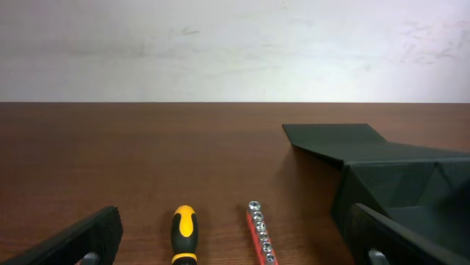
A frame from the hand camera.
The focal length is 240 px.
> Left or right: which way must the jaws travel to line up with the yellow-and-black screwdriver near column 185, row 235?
left
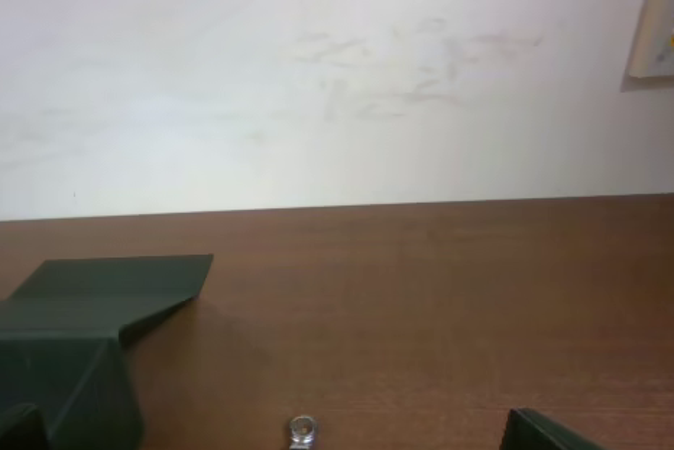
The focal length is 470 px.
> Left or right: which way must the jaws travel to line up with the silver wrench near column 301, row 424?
right
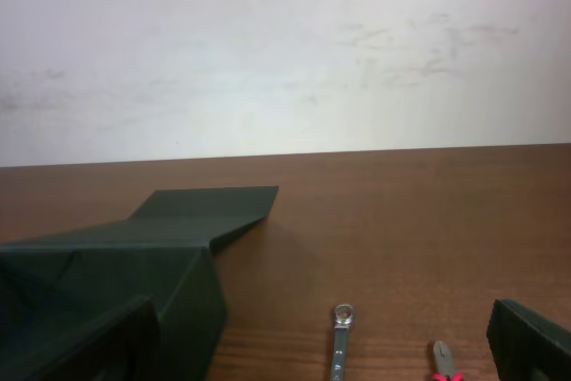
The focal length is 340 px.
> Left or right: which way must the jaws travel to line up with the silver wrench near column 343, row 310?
right
